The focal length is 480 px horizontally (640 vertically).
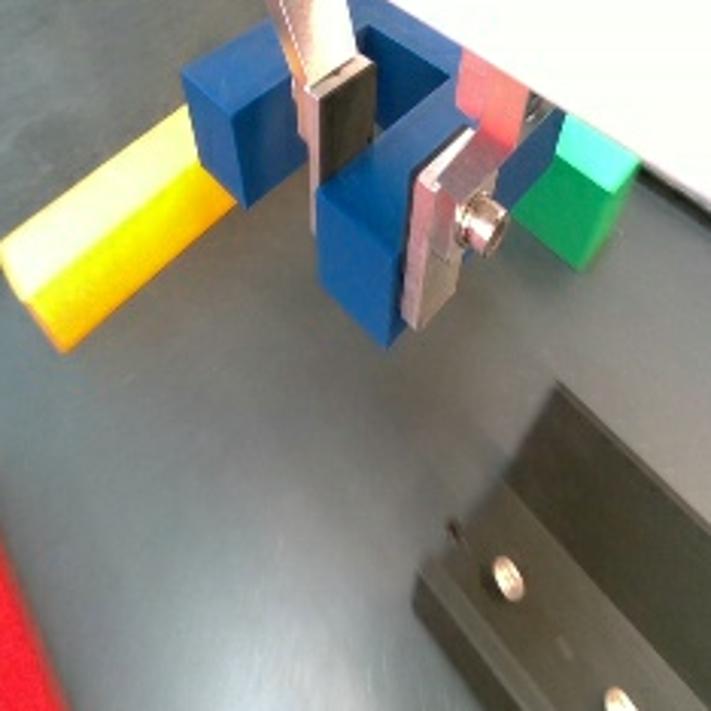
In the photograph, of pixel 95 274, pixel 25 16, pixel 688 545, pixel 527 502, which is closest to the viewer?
pixel 688 545

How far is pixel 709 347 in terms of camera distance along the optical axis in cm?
23.8

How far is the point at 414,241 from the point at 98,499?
180mm

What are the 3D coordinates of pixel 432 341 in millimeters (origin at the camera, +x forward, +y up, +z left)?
(247, 5, -40)

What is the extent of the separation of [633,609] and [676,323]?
0.120m

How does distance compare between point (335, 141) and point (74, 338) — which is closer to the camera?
point (335, 141)

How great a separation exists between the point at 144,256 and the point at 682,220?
1.003 feet

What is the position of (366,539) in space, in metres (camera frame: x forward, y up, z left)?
(0.207, -0.060, -0.005)

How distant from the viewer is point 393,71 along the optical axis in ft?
0.650

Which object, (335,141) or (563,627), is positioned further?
(563,627)

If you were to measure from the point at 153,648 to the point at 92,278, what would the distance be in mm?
143

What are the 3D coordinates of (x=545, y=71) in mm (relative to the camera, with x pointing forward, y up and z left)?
(71, 32, -28)

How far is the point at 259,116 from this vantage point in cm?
17.4

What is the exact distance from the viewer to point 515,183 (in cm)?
18.0

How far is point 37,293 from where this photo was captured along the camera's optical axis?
0.228 m

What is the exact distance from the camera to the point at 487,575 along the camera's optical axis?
0.193m

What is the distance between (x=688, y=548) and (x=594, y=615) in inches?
1.52

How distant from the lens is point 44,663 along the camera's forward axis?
19.1 centimetres

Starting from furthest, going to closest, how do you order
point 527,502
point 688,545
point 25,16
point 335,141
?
point 25,16 > point 527,502 > point 688,545 > point 335,141

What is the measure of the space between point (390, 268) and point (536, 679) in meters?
0.130

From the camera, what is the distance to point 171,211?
26.2cm

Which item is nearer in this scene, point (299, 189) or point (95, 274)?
point (95, 274)

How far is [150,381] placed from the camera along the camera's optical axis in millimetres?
245
